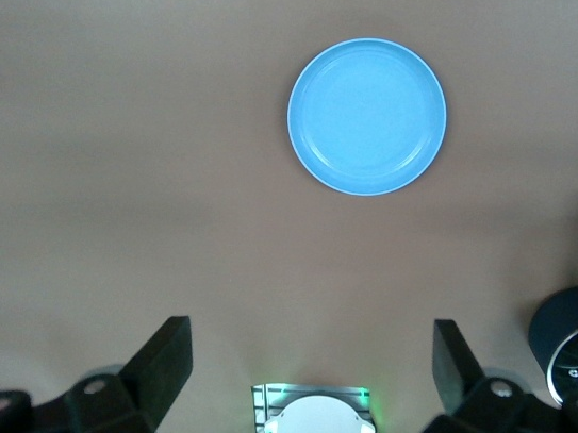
Looking at the image, is the blue plate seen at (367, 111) situated on the gripper's left or right?
right
How much more must the gripper move forward for its fingers to be level with the blue plate in inches? Round it. Digits only.
15
